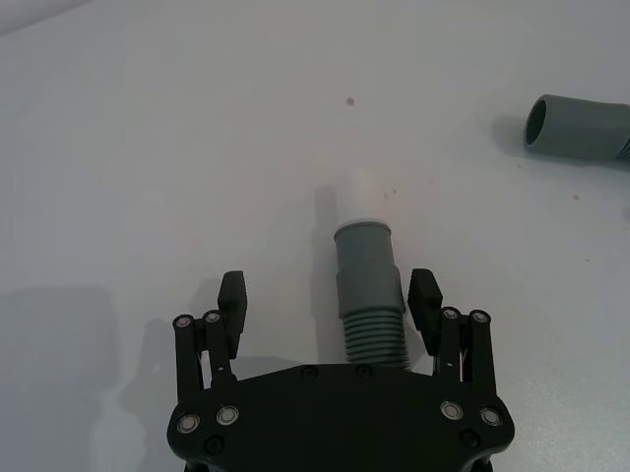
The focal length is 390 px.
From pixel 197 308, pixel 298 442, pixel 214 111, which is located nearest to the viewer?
pixel 298 442

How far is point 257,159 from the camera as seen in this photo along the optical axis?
0.685 feet

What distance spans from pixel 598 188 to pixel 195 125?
0.234 m

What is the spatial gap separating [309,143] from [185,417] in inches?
6.16

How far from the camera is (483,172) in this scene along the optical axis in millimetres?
220

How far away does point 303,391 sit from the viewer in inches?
4.04

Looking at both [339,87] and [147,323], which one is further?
[339,87]

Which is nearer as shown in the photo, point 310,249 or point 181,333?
point 181,333

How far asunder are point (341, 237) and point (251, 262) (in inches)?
1.80

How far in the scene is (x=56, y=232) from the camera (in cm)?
18.2

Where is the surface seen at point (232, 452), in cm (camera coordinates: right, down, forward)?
(-1.9, 5.0, 8.9)

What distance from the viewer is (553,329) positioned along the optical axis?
184 millimetres

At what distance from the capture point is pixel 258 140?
214 millimetres

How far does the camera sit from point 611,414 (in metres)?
0.170

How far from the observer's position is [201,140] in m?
0.210

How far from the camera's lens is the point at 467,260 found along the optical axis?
0.195 m

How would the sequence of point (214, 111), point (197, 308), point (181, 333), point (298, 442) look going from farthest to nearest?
1. point (214, 111)
2. point (197, 308)
3. point (181, 333)
4. point (298, 442)

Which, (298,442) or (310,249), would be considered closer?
(298,442)

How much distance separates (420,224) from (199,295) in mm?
115

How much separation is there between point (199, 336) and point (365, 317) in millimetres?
63

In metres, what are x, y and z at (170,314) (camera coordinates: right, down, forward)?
(-0.063, 0.034, 0.171)

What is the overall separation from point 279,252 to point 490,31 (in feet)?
0.746

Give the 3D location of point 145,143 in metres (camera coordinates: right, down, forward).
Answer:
(-0.090, -0.051, 0.206)
